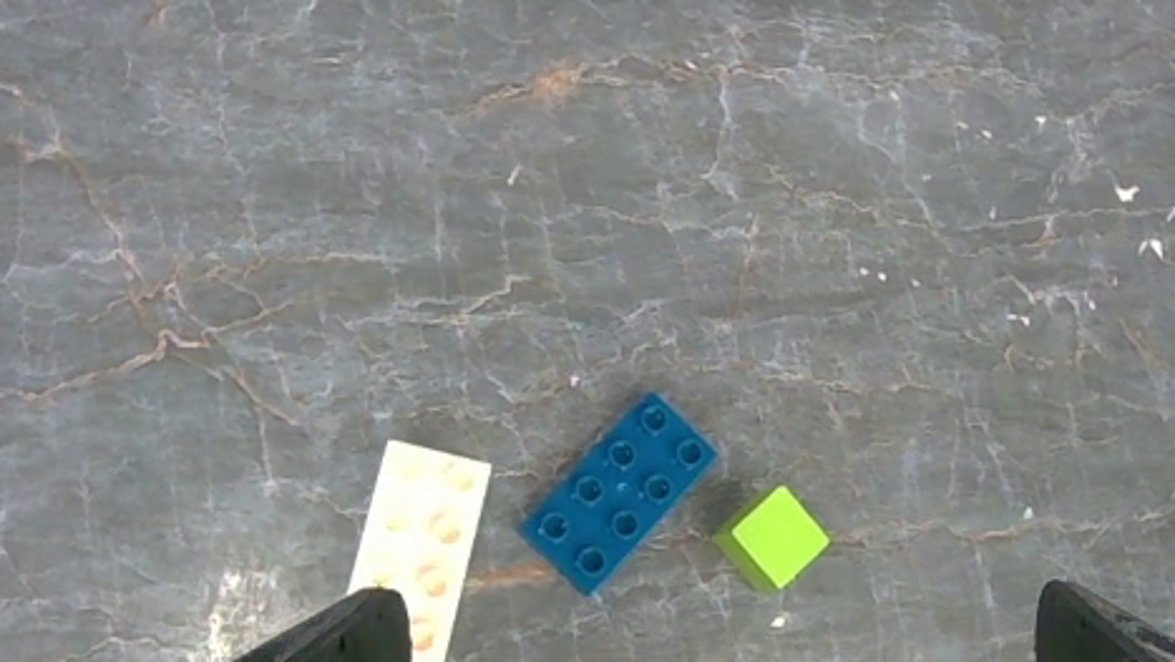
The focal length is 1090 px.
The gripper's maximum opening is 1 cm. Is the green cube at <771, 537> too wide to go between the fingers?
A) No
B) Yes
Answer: B) Yes
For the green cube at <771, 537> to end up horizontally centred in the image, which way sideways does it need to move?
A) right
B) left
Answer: B) left
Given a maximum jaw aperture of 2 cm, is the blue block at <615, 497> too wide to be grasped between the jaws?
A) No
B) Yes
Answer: B) Yes
